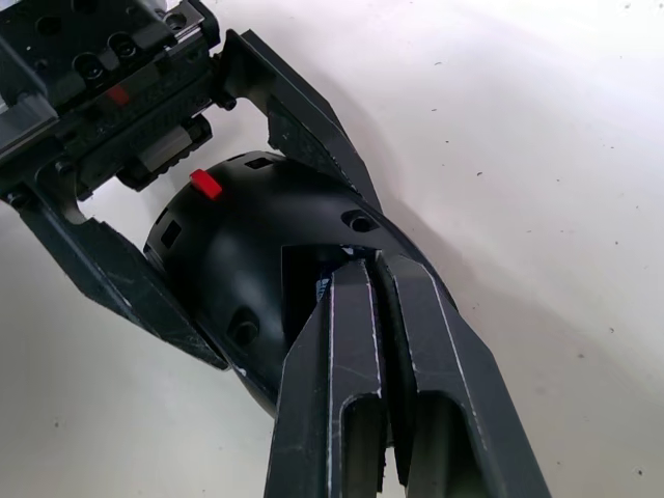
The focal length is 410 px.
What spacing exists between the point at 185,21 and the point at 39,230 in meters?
0.071

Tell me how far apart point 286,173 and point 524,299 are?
0.260 ft

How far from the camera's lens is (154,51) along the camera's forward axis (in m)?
0.110

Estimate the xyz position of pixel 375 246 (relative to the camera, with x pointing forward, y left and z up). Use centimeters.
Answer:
(10.6, -1.1, 0.0)

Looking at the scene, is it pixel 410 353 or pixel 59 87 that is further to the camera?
pixel 59 87

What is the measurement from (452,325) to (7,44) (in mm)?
116

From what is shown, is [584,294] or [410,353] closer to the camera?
[410,353]

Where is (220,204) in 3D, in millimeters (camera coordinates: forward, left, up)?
(119, 33, 12)

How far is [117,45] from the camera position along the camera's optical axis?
0.344 feet

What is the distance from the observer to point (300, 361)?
63mm

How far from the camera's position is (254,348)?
0.099 metres

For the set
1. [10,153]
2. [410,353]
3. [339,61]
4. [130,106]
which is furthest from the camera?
[339,61]

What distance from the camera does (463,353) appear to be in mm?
62

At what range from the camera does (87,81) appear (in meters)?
0.102

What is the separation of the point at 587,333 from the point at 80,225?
0.133 m

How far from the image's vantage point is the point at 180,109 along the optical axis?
129mm

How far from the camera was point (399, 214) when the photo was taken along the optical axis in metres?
0.133

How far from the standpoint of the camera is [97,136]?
0.109 m

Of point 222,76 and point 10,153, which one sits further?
point 222,76

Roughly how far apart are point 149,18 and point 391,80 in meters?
0.093

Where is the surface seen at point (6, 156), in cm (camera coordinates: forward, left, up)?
(9.4, 7.7, 2.1)

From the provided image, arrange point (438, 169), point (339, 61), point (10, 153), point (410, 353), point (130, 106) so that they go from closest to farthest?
point (410, 353) < point (10, 153) < point (130, 106) < point (438, 169) < point (339, 61)

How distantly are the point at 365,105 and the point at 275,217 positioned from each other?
7.4 cm
